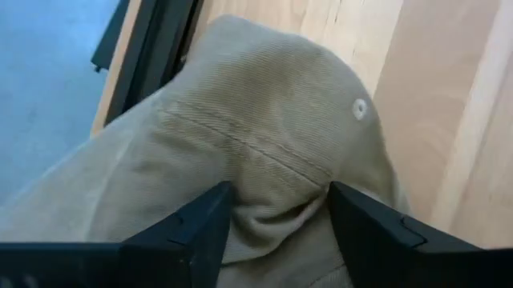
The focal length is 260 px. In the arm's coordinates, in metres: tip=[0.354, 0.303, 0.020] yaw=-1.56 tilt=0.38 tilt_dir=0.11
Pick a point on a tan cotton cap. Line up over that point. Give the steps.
Tan cotton cap: pixel (264, 137)
Spot straight below the gripper: (282, 191)
Gap right in the picture ≈ -0.008 m
Gap up in the picture ≈ 0.022 m
Picture right, in the arm's axes = (cos(yaw), sin(yaw)) = (cos(-1.56), sin(-1.56)) = (0.011, -1.000)
Picture up, in the arm's axes = (-sin(yaw), cos(yaw)) = (1.000, 0.011)
Move = gap right · picture right + gap up · picture up = -0.008 · (0.011, -1.000) + 0.022 · (1.000, 0.011) = (0.022, 0.008) m
Target = tip + move = (0.354, 0.303) + (0.022, 0.008) = (0.376, 0.311) m
Distance to move = √(0.022² + 0.008²) = 0.023 m
Already lined up (within 0.02 m)? 0.023 ≥ 0.02, so no
